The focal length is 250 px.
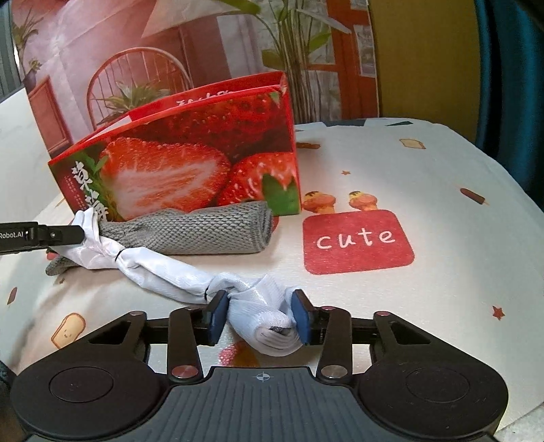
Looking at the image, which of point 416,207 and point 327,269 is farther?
point 416,207

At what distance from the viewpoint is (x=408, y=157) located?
1.069ft

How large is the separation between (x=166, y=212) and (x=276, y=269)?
0.135 m

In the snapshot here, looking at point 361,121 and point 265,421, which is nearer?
point 265,421

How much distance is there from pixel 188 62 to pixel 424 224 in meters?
0.699

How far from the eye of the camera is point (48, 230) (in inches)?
7.52

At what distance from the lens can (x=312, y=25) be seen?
473 mm

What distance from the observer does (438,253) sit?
18.6cm

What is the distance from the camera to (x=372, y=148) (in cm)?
36.7

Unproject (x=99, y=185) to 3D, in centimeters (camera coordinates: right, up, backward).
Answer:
(-19.5, 6.2, -25.6)

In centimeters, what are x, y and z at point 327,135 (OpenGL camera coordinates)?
(12.3, 19.1, -43.7)

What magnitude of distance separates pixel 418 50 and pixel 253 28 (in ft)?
1.447

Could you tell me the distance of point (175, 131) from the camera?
21.1 centimetres

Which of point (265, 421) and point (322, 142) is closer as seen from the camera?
point (265, 421)

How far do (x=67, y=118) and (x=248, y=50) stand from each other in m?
0.718

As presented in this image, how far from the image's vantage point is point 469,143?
0.335 m

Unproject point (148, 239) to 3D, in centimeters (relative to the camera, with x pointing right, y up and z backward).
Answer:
(-11.7, -0.2, -24.4)

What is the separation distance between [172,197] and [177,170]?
0.109ft

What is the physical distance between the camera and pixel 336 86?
57.7 cm

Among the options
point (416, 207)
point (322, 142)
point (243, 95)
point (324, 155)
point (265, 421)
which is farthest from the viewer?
point (322, 142)

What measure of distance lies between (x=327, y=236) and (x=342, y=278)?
5.1cm

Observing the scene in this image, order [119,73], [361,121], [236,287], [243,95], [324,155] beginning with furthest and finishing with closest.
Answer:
[119,73] > [361,121] > [324,155] > [243,95] > [236,287]

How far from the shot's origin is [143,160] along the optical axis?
23.2cm
